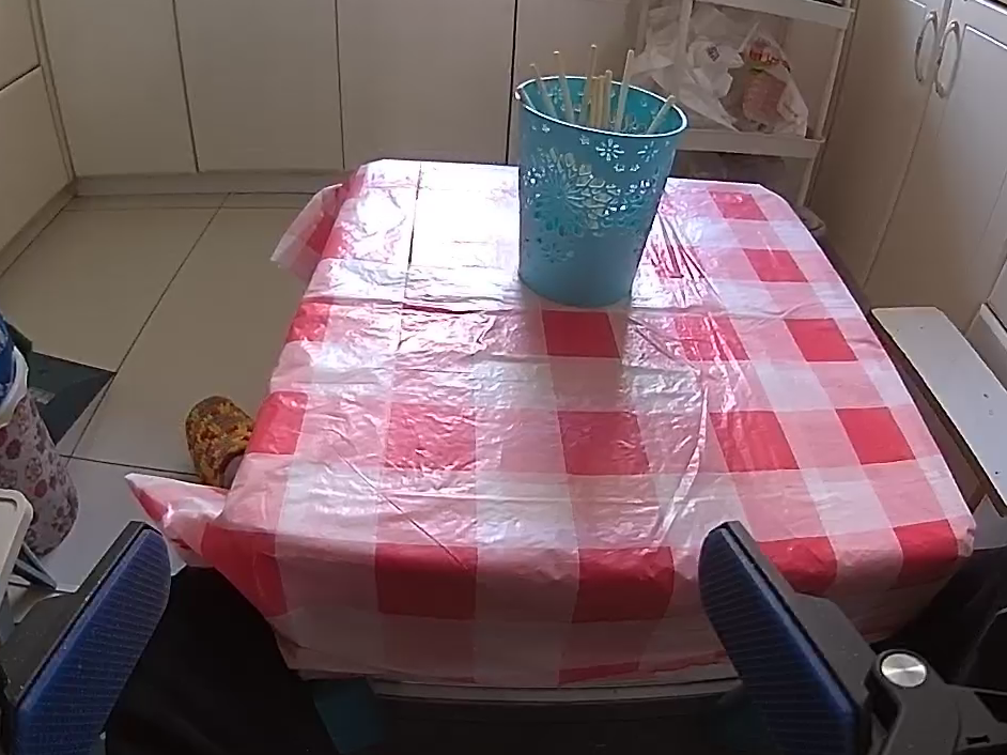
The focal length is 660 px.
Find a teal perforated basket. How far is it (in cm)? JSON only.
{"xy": [592, 186], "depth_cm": 45.2}
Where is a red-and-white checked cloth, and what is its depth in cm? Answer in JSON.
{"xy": [479, 486], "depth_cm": 38.4}
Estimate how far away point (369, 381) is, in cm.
45.2
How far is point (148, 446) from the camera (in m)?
0.96
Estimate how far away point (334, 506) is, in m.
0.37
